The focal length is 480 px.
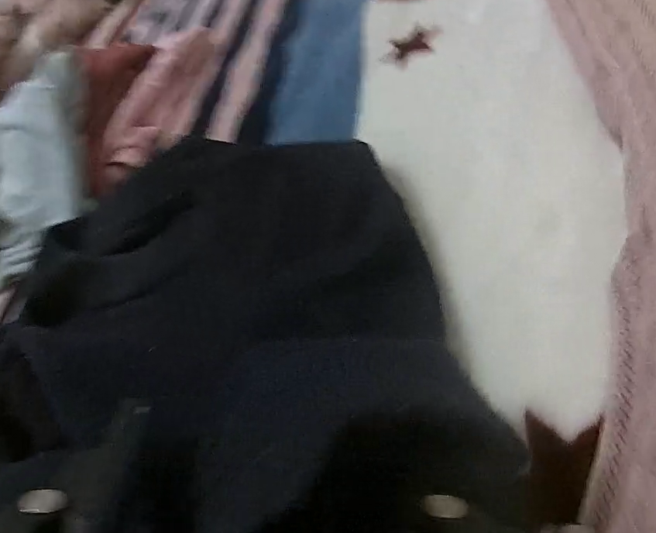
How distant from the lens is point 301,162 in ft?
0.731

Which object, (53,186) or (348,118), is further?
(53,186)

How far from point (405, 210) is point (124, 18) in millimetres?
813

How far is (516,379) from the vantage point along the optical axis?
0.145 metres

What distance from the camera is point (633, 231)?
121 mm

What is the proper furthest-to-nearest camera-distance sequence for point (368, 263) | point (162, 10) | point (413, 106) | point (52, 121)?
point (162, 10)
point (52, 121)
point (413, 106)
point (368, 263)

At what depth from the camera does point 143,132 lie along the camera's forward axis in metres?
0.367

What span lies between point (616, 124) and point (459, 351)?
10.1 centimetres

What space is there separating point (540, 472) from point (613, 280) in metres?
0.063

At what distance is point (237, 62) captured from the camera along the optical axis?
0.378 m

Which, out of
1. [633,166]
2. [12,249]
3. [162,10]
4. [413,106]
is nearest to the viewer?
[633,166]

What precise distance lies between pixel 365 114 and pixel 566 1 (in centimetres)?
12.8

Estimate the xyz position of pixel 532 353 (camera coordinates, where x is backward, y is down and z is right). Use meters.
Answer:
(-0.146, 0.027, 0.069)

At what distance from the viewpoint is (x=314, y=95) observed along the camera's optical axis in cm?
28.8

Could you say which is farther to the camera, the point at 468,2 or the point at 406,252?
the point at 468,2

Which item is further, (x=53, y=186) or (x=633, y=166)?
(x=53, y=186)

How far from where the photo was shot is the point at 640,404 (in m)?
0.100

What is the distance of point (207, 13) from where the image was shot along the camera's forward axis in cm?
49.9

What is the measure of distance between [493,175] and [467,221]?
0.024m

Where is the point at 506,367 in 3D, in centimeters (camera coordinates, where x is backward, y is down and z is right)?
(-14.9, 3.2, 6.0)

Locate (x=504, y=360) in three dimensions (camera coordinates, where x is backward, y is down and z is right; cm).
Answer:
(-15.0, 3.0, 6.0)

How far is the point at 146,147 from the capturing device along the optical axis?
365 mm

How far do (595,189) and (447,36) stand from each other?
5.51 inches
